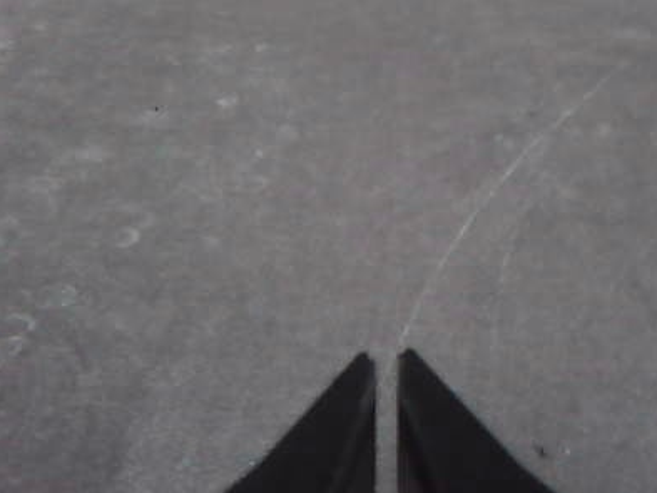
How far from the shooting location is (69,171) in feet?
1.287

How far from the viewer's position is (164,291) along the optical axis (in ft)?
1.052

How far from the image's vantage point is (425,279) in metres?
0.330

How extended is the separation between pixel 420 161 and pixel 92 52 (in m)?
0.243

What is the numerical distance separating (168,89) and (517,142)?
216mm

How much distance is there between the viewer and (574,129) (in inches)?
17.45

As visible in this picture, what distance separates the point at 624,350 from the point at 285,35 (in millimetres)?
349

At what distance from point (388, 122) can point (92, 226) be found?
181mm

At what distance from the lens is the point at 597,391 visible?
0.921ft

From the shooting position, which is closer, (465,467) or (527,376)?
(465,467)

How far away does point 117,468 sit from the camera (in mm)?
253

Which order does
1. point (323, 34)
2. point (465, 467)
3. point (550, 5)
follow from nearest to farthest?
point (465, 467)
point (323, 34)
point (550, 5)

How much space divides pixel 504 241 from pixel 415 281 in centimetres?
5.5

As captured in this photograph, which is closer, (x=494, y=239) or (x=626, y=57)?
(x=494, y=239)

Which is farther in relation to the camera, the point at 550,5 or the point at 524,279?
the point at 550,5

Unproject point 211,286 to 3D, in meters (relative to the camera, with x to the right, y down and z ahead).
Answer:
(-0.049, 0.017, 0.323)

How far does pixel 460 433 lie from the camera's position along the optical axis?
0.093 metres

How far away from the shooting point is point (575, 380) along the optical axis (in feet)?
0.935

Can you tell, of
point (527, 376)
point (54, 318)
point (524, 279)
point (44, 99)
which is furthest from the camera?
point (44, 99)

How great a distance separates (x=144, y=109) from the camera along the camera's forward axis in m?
0.447

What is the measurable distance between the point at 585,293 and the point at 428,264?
69 millimetres

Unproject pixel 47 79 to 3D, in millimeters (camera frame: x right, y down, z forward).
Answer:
(-173, -104, 475)

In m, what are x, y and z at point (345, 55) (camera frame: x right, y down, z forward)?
(0.011, -0.134, 0.520)
